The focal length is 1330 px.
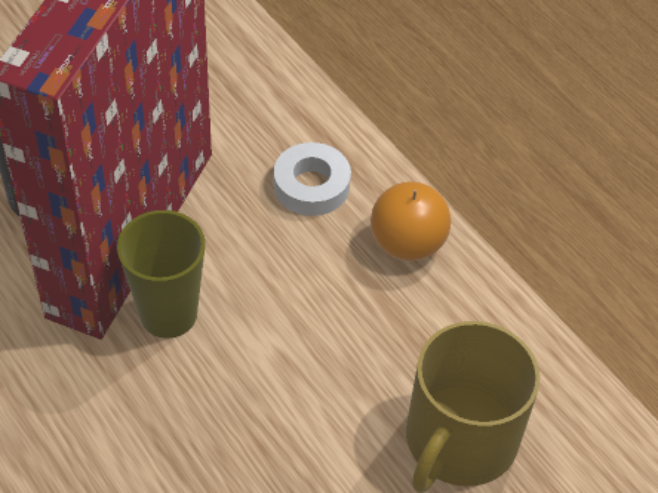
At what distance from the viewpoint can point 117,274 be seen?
1.020 metres

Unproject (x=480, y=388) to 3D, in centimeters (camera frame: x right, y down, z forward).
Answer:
(11.5, 10.8, 101.4)

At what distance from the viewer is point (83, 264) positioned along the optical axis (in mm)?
953

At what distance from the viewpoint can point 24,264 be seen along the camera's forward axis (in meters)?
1.074

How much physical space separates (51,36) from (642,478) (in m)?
0.527

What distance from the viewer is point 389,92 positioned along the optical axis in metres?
2.168

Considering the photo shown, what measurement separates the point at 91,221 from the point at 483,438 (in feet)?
1.025

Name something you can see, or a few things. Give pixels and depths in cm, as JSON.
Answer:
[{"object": "box", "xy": [107, 101], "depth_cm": 88.7}, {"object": "cup", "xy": [163, 255], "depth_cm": 102.8}, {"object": "mug", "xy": [472, 390], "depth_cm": 101.7}]

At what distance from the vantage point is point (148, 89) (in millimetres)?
954

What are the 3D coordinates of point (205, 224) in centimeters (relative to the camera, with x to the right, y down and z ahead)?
(-10.4, -1.9, 110.6)

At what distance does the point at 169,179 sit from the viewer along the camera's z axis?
3.491 feet

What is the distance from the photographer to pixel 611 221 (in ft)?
6.651

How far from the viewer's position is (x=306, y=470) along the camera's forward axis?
975mm
